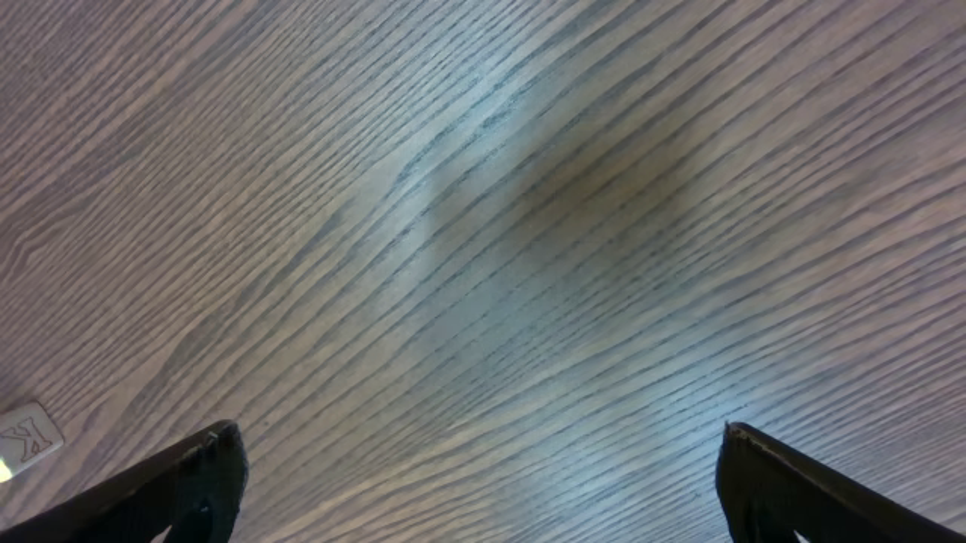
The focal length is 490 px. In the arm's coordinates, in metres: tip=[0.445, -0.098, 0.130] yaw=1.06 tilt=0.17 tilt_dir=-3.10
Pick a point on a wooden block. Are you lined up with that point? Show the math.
Wooden block: at (32, 438)
Where the gripper would land: (507, 264)
Offset right in the image ≈ -0.263 m
Offset up in the image ≈ -0.105 m
Image right, in the arm's axes = (cos(yaw), sin(yaw)) = (cos(1.06), sin(1.06)) = (0.489, 0.872)
Image up, in the arm's axes = (-sin(yaw), cos(yaw)) = (-0.872, 0.489)
Move = offset right · image right + offset up · image up = -0.263 · (0.489, 0.872) + (-0.105) · (-0.872, 0.489) = (-0.037, -0.281) m
Goal = tip + move = (0.445, -0.098) + (-0.037, -0.281) = (0.408, -0.379) m
Distance to move = √((-0.037)² + (-0.281)²) = 0.283 m
Lined up (within 0.02 m)? 0.283 ≥ 0.02, so no
